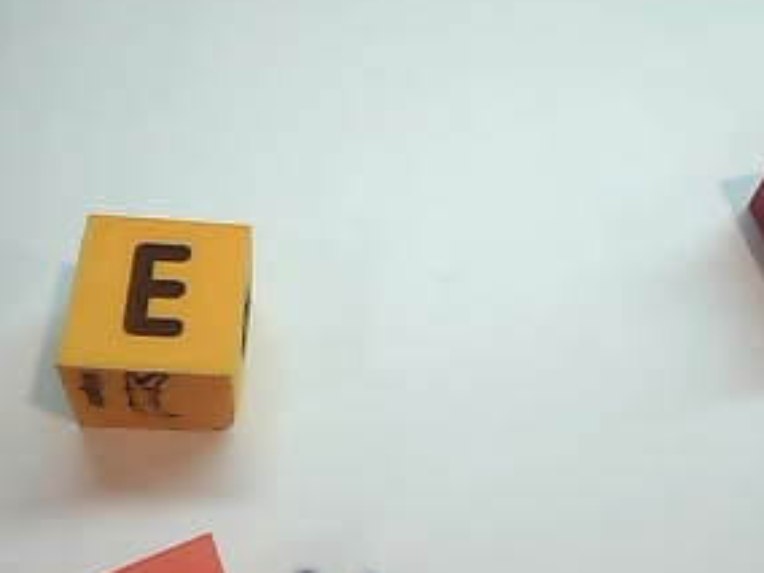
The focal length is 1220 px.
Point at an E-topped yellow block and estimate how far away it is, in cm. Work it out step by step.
Pixel: (154, 332)
Endpoints: (146, 427), (161, 218)
Apparent span = √((161 − 146)² + (427 − 218)²) = 210 px
Real span ≈ 6.6 cm
Distance = focal length × real span ÷ apparent span = 1220 × 6.6 ÷ 210 = 38.3 cm
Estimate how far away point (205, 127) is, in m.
0.457
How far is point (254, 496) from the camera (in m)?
0.385
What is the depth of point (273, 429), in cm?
39.7
